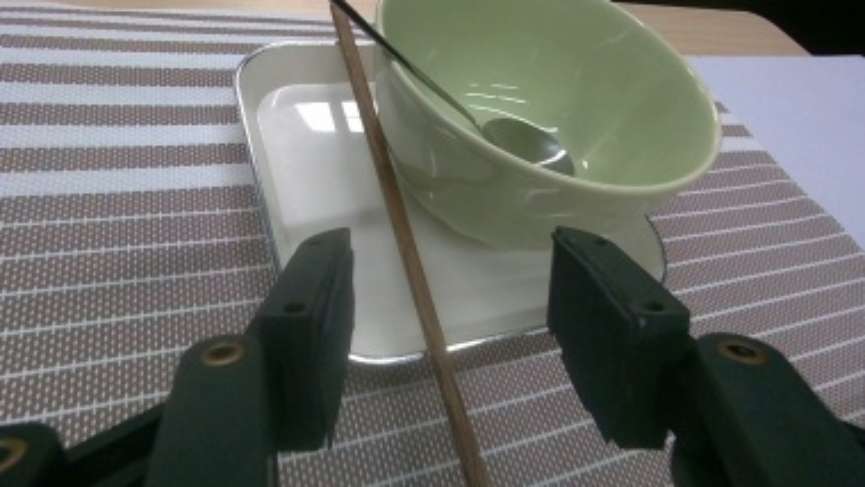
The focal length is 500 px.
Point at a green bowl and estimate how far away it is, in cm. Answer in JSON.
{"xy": [545, 58], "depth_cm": 21.2}
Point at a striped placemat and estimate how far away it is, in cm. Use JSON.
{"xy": [99, 262], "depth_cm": 15.6}
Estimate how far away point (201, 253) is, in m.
0.166
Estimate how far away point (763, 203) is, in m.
0.263
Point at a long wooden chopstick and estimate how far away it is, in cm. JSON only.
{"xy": [463, 435], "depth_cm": 13.6}
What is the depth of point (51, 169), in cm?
17.2
